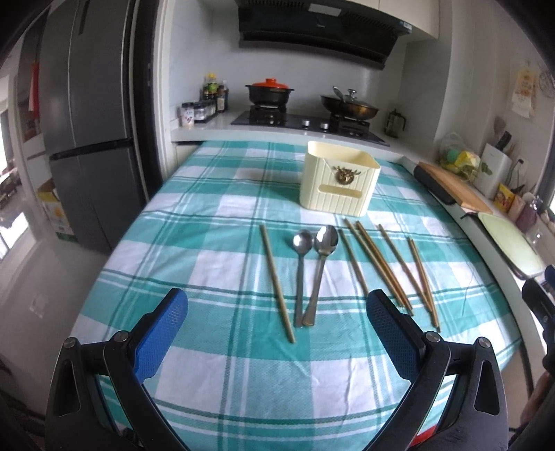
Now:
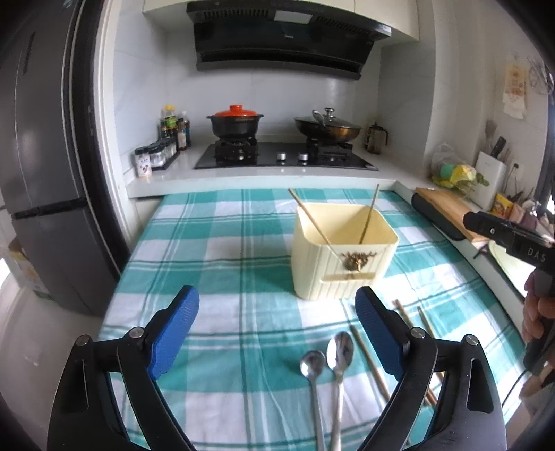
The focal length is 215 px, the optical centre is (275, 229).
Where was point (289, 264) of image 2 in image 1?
[298, 188]
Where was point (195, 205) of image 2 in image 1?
[229, 149]
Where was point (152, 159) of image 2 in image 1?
[195, 113]
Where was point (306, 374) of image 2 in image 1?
[297, 245]
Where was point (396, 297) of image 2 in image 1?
[380, 223]
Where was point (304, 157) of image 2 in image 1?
[325, 126]
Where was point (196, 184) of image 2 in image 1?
[231, 134]
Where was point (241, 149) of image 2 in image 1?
[272, 115]
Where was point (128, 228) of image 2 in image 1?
[167, 164]
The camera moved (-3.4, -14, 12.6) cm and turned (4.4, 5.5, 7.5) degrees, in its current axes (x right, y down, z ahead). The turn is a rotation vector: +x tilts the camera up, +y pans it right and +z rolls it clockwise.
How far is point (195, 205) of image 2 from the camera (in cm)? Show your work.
Match in image 1: (229, 149)
Lens distortion: too large to triangulate
Estimated depth ≈ 61.2 cm
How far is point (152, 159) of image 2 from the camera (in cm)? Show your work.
Match in image 1: (195, 113)
Lens distortion: too large to triangulate
Estimated depth ≈ 69.5 cm
